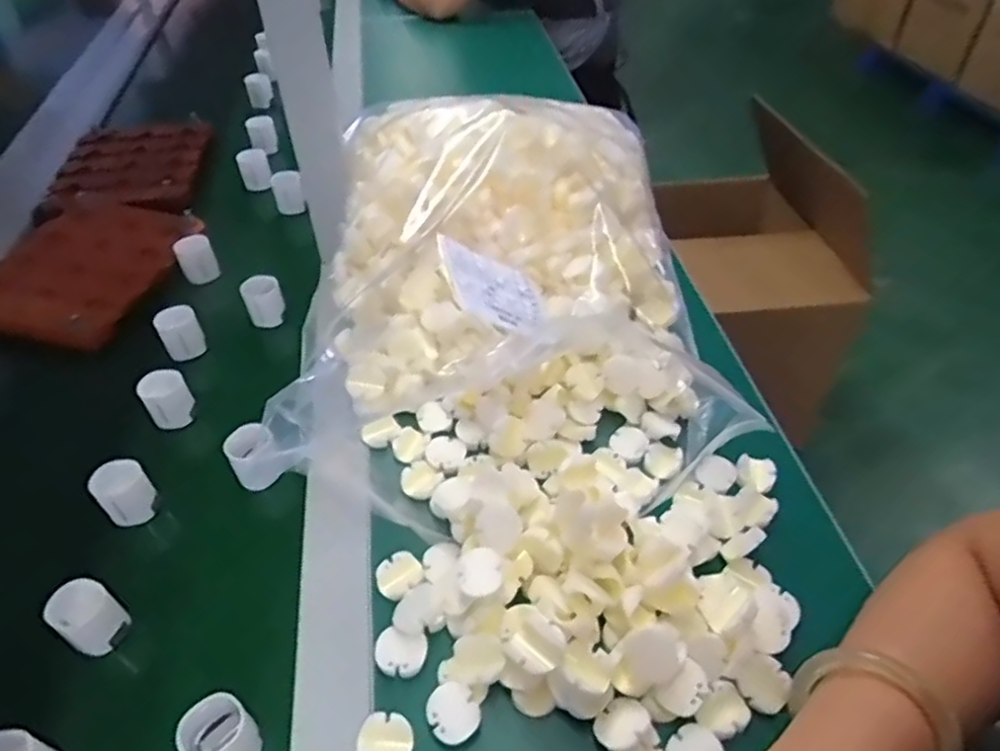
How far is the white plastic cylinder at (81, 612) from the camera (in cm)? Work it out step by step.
Endpoints: (56, 589), (117, 644)
True span ≈ 4.6 cm
Span in pixels = sqrt((117 - 56)^2 + (644 - 589)^2) = 82 px
Focal length ≈ 660 px
Distance from the camera = focal length * true span / span in pixels = 660 * 4.6 / 82 = 37.0 cm
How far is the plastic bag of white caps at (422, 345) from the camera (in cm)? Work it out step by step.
Endpoints: (263, 425), (772, 428)
True span ≈ 39.3 cm
Span in pixels = sqrt((772 - 263)^2 + (428 - 425)^2) = 509 px
Distance from the camera = focal length * true span / span in pixels = 660 * 39.3 / 509 = 51.0 cm
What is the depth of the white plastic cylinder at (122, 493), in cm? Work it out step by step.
Endpoints: (103, 463), (147, 522)
True span ≈ 4.8 cm
Span in pixels = sqrt((147 - 103)^2 + (522 - 463)^2) = 74 px
Distance from the camera = focal length * true span / span in pixels = 660 * 4.8 / 74 = 42.8 cm
